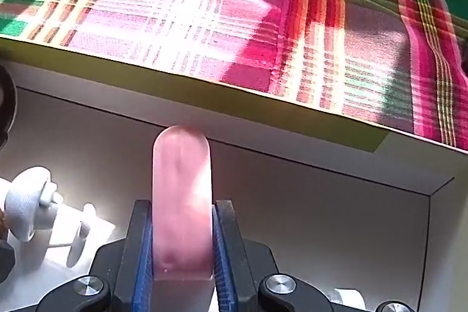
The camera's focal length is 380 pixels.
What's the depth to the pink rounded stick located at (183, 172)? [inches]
Around 4.5 inches
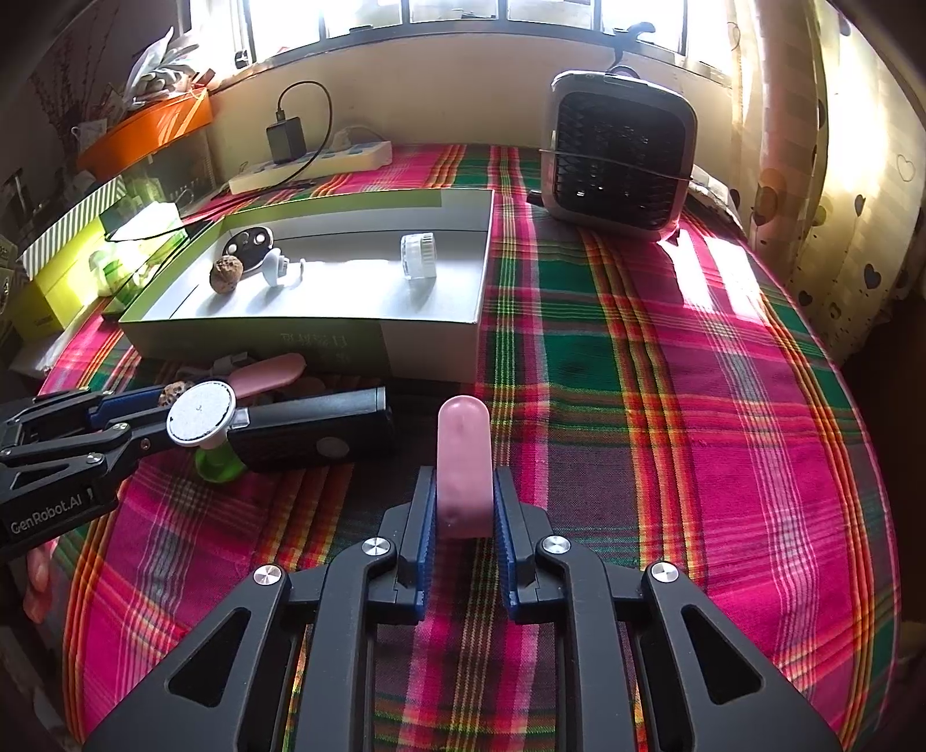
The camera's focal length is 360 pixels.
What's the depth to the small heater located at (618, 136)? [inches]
Around 7.3 inches
